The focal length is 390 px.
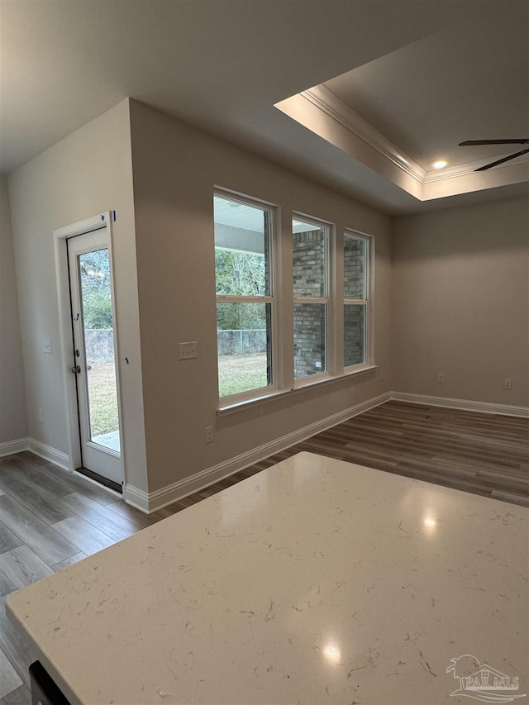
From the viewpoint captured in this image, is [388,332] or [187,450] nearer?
[187,450]

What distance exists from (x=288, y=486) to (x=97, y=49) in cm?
233

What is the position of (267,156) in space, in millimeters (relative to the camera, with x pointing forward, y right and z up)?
(3412, 25, 1695)

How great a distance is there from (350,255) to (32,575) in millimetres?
4568

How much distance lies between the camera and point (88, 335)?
331cm

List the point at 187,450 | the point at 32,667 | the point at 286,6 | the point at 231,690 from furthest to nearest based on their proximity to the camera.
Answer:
the point at 187,450 > the point at 286,6 > the point at 32,667 > the point at 231,690

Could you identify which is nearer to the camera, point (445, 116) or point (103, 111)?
point (103, 111)

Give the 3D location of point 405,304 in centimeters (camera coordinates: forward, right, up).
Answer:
(584, 209, 71)

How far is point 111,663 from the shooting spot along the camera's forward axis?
539mm

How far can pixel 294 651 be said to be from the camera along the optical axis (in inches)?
21.6

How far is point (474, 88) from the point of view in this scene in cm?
297

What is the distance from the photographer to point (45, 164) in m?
3.30

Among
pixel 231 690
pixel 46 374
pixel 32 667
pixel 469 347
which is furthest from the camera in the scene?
pixel 469 347

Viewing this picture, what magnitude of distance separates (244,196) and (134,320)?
59.7 inches

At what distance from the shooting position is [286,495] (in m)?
1.02

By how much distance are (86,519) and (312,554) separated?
2.43 meters

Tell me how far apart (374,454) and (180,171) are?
2.96 meters

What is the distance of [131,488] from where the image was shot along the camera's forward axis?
2852 millimetres

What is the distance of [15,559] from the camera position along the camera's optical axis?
2.27 metres

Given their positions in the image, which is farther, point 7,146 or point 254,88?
point 7,146

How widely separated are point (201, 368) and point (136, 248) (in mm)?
991

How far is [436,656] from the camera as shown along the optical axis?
54 cm

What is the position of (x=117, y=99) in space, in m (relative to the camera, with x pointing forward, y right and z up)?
(2.49, -0.93, 1.60)
